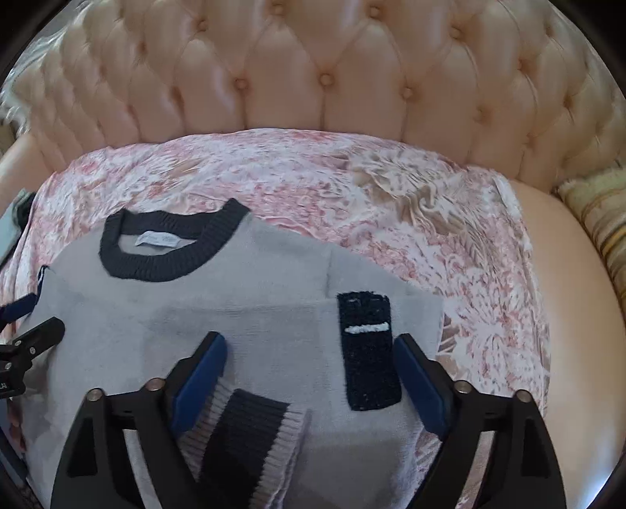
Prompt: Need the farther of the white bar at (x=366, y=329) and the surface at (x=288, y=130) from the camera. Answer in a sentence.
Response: In this photo, of the white bar at (x=366, y=329) and the surface at (x=288, y=130), the more distant one is the surface at (x=288, y=130).

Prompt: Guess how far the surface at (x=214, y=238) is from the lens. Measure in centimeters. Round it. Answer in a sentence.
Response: The surface at (x=214, y=238) lies at roughly 15 centimeters from the camera.

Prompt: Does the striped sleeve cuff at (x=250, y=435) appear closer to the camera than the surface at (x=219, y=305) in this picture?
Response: Yes.

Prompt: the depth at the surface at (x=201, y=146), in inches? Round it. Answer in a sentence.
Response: The z-distance from the camera to the surface at (x=201, y=146) is 11 inches.

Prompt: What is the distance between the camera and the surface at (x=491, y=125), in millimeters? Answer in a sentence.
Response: The camera is separated from the surface at (x=491, y=125) by 275 millimeters.

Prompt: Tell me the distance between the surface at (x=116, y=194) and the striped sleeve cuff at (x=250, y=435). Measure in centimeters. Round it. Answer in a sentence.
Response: The actual distance between the surface at (x=116, y=194) and the striped sleeve cuff at (x=250, y=435) is close to 33 centimeters.

